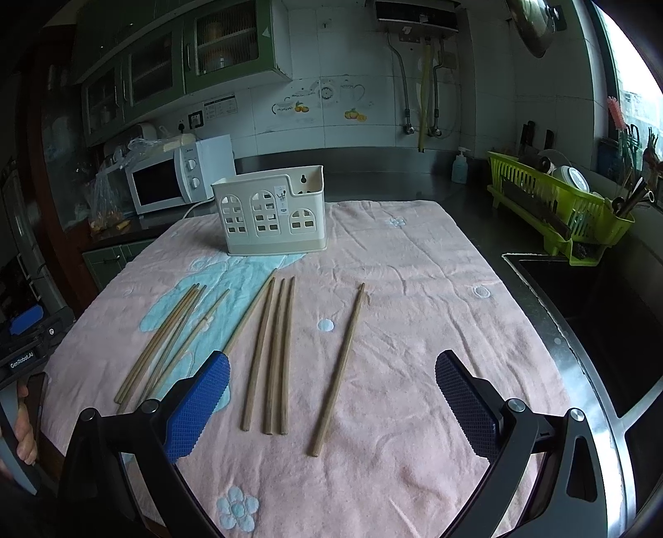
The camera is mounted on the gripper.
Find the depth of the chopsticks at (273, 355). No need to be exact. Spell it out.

two hundred sixty-three millimetres

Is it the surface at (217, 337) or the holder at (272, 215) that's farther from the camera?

the holder at (272, 215)

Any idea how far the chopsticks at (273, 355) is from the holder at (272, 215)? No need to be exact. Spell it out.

two hundred forty-seven millimetres

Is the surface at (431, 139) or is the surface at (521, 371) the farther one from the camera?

the surface at (431, 139)

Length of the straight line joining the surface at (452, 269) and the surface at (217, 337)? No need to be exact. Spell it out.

three hundred fifty-nine millimetres

